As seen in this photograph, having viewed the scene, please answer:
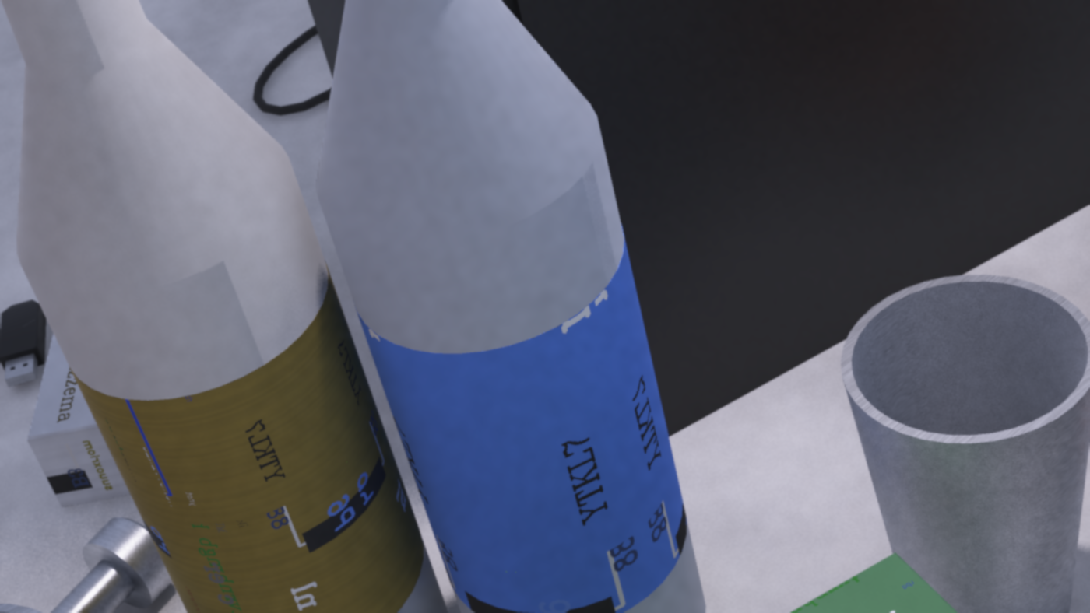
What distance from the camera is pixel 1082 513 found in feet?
1.970

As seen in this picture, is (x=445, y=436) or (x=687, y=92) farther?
(x=687, y=92)

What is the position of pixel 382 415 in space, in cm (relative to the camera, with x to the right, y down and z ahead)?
(-6.1, 4.1, 70.7)

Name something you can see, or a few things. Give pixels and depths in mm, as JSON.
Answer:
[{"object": "plug", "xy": [22, 341], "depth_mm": 773}]

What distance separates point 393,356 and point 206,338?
4.9 centimetres

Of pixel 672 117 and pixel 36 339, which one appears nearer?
pixel 672 117

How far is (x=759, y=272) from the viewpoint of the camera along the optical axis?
2.128ft

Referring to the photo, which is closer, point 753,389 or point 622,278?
point 622,278

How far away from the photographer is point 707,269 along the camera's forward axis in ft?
2.086

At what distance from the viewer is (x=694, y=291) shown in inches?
25.11

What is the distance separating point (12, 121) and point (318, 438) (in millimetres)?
480

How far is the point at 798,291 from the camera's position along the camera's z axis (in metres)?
0.663

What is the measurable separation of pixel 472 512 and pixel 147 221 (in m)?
0.126

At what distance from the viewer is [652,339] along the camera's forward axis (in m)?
0.639

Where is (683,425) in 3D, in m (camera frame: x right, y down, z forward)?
(0.049, 0.042, 0.667)

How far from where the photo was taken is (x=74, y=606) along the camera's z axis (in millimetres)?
628

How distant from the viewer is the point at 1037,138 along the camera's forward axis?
0.685m

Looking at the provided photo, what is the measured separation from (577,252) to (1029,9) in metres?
0.250
